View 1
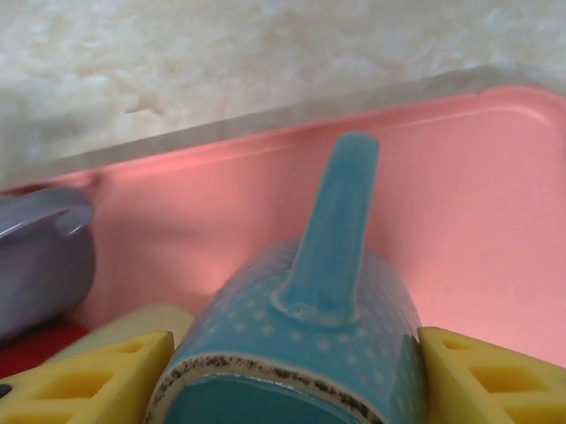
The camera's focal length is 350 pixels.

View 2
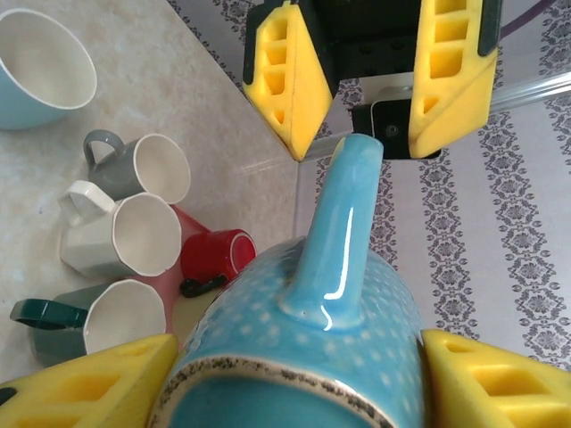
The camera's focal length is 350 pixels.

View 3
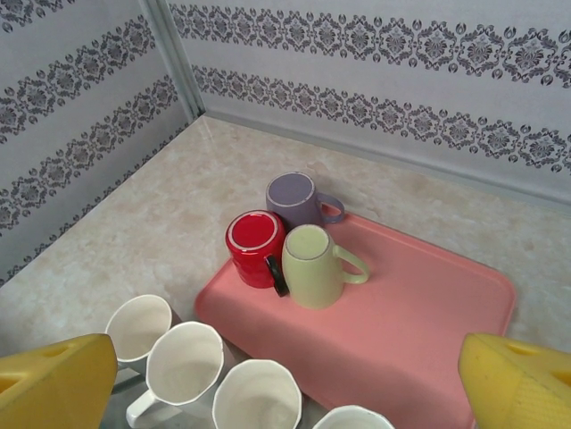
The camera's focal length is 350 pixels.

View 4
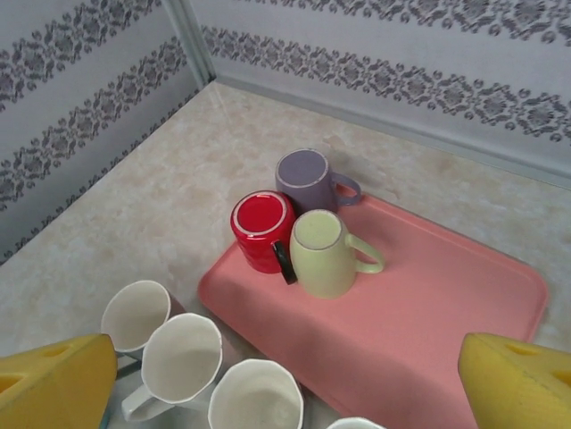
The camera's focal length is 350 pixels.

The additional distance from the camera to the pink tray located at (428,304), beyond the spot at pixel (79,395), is 352 mm.
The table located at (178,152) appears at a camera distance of 691 mm.
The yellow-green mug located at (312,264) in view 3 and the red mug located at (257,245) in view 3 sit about 85 mm from each other.
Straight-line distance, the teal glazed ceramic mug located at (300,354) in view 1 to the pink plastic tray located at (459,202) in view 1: 144 mm.
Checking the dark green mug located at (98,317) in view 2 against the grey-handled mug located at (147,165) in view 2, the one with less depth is the dark green mug.
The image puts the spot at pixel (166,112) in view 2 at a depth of 556 mm.
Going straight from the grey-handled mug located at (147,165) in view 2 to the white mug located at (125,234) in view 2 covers 97 mm.
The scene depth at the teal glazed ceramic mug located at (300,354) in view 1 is 64 mm.
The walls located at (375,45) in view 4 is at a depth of 555 mm.
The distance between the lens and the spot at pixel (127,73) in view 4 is 717 mm.
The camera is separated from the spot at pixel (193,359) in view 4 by 380 mm.
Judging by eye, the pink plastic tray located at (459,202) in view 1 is 175 mm from the camera.
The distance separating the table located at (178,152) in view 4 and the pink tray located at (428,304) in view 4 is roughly 522 mm.
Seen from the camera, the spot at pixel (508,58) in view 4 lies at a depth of 455 mm.
